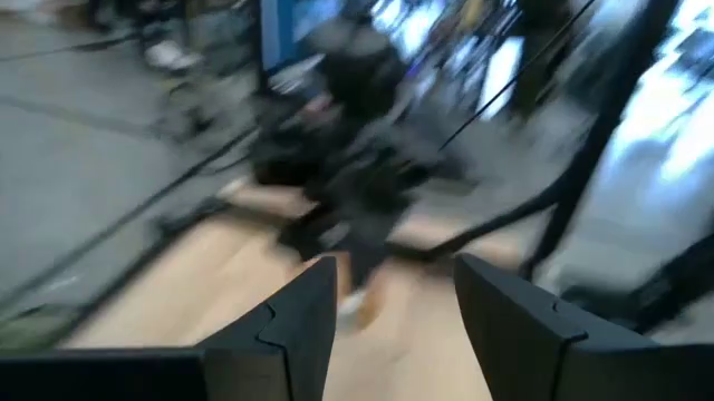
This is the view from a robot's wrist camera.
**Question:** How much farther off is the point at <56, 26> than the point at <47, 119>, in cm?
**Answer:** ~118 cm

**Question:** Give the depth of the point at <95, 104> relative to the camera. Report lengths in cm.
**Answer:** ~339 cm

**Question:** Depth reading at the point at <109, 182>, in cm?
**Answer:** ~245 cm

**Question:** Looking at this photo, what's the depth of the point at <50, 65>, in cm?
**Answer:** ~412 cm

